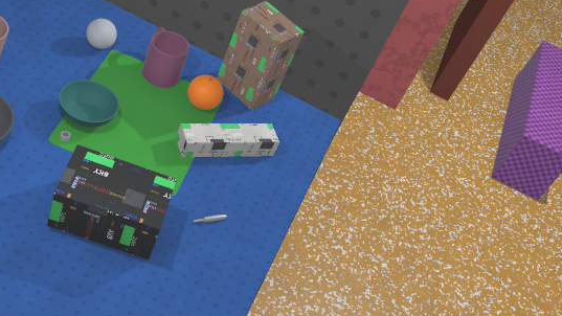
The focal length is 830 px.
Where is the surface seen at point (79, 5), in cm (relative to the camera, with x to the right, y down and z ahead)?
(-39.8, -30.1, 162.6)

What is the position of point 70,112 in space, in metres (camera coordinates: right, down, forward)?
(-0.362, -0.079, 1.417)

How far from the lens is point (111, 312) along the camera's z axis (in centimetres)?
118.3

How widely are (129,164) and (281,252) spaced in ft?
3.22

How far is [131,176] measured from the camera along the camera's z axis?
126.6 centimetres

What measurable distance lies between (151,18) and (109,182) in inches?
32.33

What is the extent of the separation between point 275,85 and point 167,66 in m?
0.21

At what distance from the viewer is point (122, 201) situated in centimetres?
122.7

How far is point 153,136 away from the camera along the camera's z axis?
1451 mm

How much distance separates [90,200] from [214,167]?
29.5 centimetres

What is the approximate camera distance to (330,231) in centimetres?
231.5

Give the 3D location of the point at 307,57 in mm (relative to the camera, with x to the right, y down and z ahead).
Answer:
(59, -229, 1897)

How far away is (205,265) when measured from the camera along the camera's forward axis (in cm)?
129.9

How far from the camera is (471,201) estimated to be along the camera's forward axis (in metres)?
2.60

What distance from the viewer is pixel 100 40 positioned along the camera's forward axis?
1.52 meters

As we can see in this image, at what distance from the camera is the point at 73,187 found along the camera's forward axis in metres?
1.21
